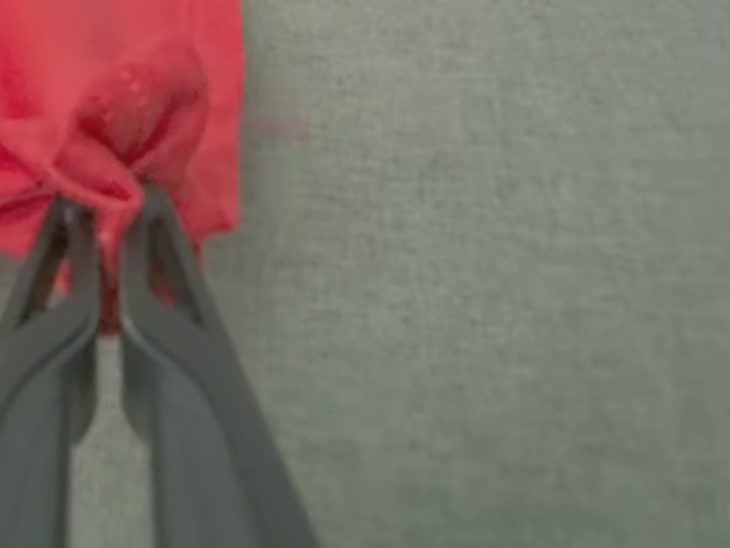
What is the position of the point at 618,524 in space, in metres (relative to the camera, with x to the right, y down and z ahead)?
(0.041, 0.042, 0.161)

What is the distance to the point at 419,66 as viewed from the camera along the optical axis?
0.210 meters

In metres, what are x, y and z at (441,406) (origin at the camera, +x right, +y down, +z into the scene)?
(0.013, 0.024, 0.165)

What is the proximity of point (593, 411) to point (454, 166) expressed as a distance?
0.059 m

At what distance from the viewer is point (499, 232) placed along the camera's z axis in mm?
187

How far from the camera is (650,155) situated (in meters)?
0.206

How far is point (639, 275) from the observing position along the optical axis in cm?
18.7

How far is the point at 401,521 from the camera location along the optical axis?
15.3cm

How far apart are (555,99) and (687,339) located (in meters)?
0.064

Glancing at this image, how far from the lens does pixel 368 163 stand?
0.191 m

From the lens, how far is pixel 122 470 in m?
0.145

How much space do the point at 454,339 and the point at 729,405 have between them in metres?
0.049

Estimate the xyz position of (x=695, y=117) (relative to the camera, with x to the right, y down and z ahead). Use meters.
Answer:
(0.075, -0.038, 0.214)

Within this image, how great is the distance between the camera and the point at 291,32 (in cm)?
21.1

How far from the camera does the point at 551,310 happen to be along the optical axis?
18.0cm

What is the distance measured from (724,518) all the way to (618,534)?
1.9 centimetres

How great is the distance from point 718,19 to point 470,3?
0.203 feet
